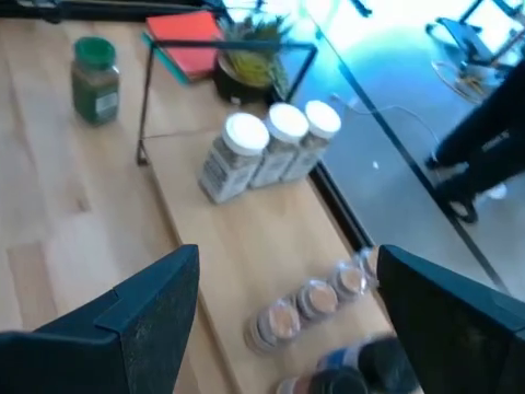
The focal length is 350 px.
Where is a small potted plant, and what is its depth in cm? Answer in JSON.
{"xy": [248, 70], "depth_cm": 52.9}
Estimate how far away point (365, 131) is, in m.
2.04
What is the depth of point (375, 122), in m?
2.13
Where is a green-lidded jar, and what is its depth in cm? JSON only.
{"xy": [93, 69], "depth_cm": 39.2}
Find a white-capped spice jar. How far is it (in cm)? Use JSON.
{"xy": [322, 115], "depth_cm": 40.3}
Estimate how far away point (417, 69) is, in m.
2.67
